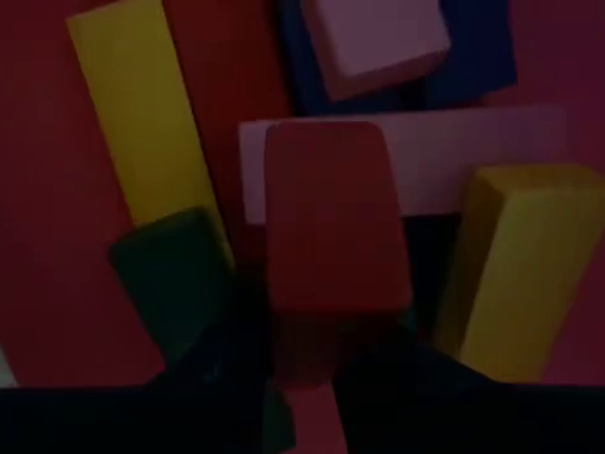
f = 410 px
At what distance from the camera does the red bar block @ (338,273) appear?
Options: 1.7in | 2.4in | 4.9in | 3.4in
2.4in
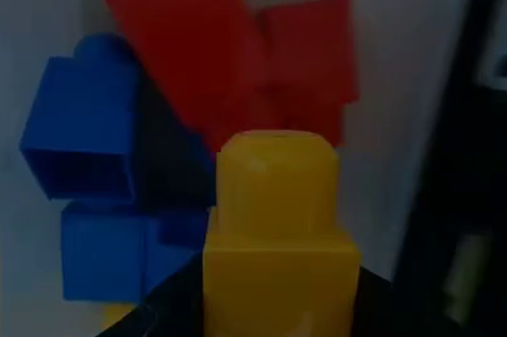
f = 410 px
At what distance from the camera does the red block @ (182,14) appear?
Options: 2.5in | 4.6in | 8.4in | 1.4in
4.6in
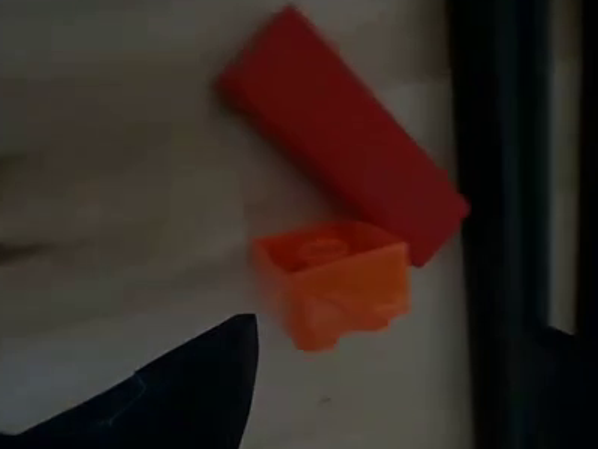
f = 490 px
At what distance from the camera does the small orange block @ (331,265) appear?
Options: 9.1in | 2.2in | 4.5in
4.5in
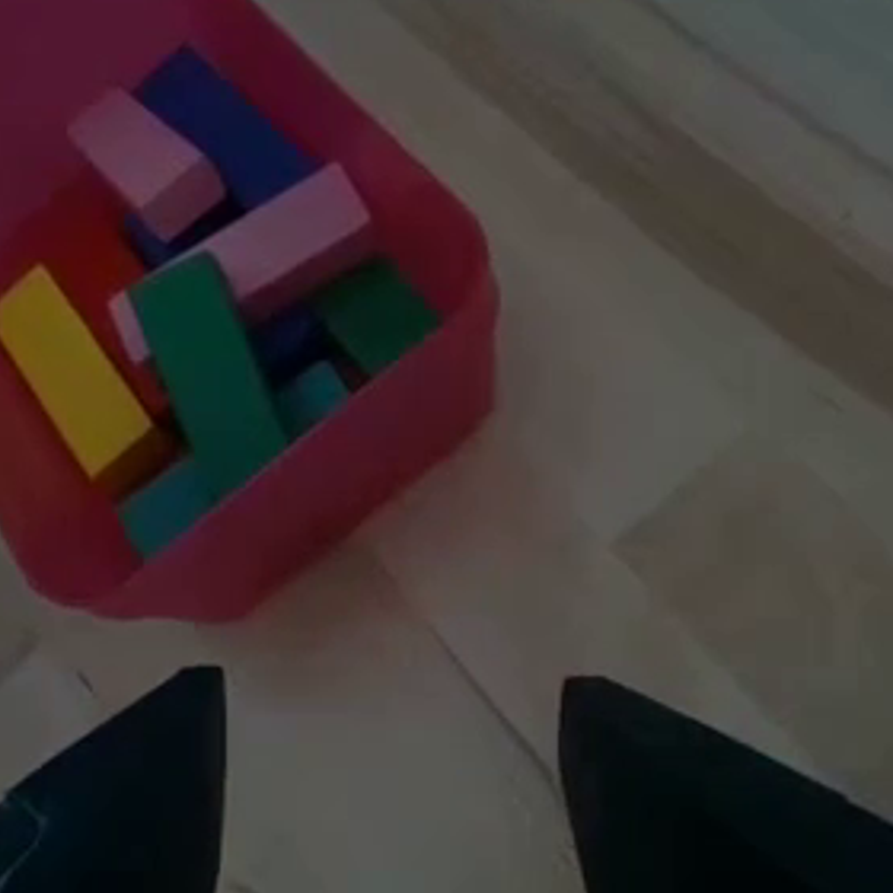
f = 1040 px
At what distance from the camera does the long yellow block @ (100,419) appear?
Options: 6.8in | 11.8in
11.8in
